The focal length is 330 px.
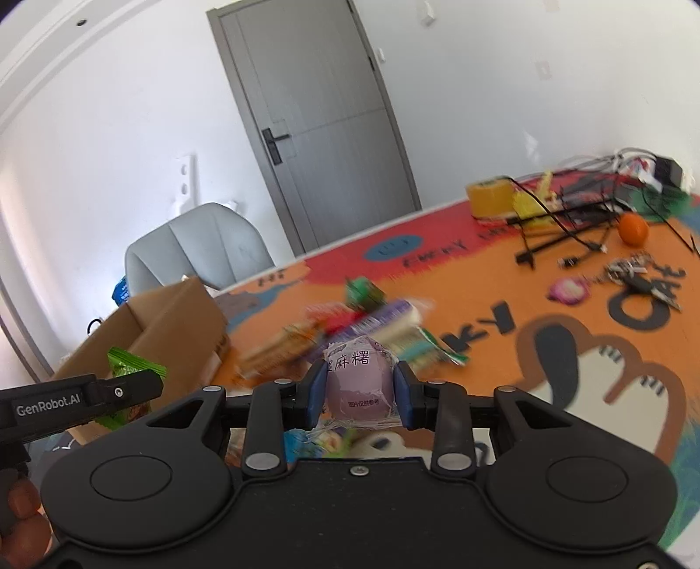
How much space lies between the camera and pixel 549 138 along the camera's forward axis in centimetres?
71.3

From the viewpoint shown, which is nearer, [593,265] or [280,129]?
[593,265]

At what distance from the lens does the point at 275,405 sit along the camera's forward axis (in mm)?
81

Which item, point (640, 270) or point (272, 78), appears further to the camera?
point (272, 78)

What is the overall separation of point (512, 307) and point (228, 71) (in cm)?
198.1

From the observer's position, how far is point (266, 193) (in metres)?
1.832

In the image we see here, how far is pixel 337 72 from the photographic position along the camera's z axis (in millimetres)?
1627

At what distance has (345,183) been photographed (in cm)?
190.8

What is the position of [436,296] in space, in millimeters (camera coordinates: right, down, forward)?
(82, 8, 343)

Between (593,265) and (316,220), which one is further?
(316,220)

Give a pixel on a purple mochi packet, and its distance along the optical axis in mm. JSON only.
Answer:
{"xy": [358, 384], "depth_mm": 118}

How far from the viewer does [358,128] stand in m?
1.789

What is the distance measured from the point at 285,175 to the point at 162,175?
78.1 cm

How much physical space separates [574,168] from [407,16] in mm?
1026

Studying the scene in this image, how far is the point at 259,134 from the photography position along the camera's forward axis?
5.527 ft

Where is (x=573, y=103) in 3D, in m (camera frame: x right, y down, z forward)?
(0.510, -0.441, 0.562)

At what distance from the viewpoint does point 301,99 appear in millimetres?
1652

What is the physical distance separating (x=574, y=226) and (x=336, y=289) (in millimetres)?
338
